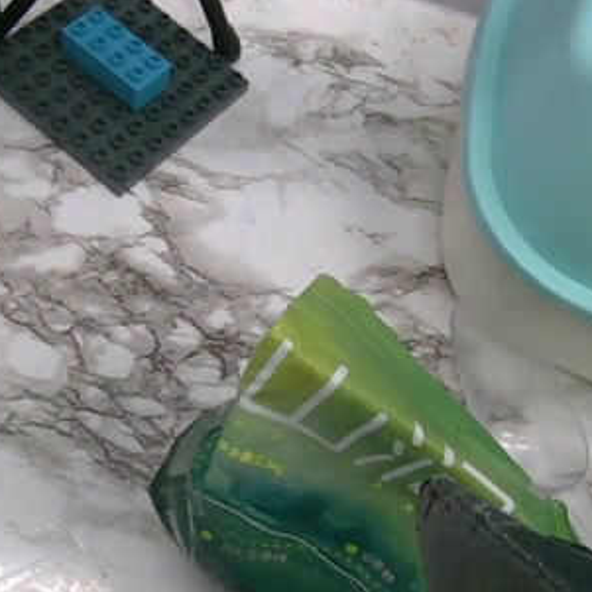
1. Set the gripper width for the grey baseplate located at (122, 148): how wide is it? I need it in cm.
12.6
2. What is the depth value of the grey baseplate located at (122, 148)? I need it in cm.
47.8
